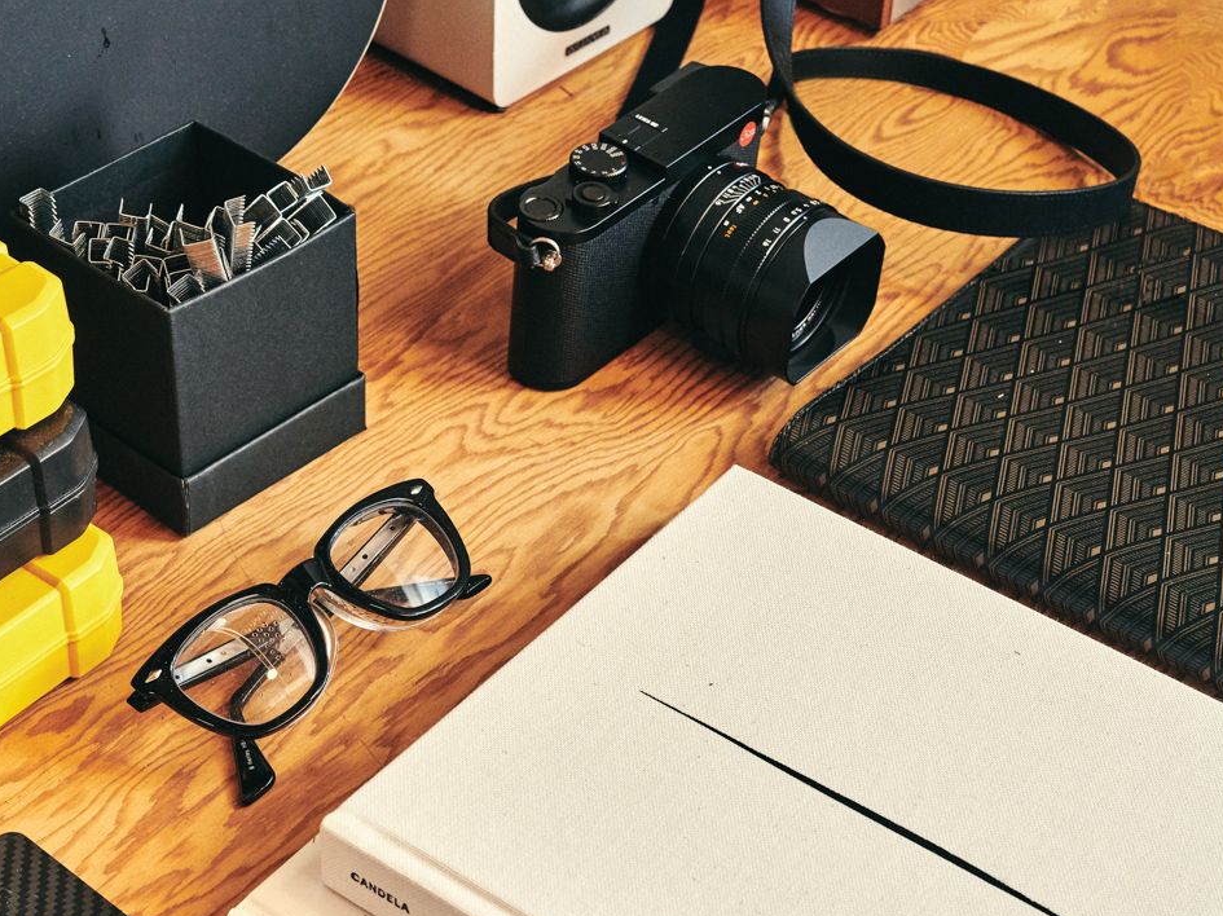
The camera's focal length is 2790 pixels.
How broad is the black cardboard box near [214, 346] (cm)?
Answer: Approx. 9.7 cm.
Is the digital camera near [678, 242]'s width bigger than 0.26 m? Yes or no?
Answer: No.
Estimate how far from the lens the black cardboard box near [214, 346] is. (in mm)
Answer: Approx. 902 mm.
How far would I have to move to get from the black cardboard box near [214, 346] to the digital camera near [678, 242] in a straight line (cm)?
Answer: Approx. 18.4 cm.
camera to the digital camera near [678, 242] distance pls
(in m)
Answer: Approx. 0.986 m.
